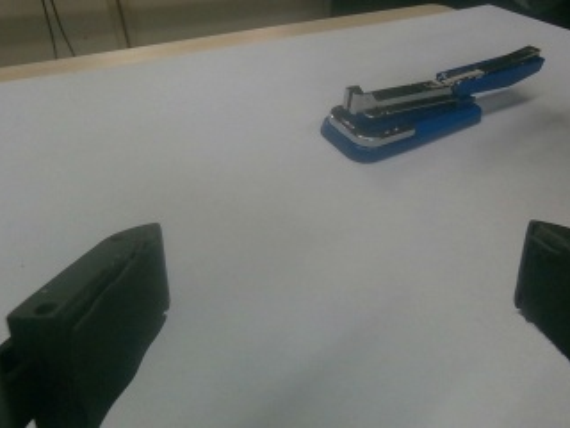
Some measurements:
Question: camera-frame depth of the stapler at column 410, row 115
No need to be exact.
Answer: 28cm

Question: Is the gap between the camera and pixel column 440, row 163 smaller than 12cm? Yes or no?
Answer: No

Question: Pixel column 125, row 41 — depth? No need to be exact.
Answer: 137cm

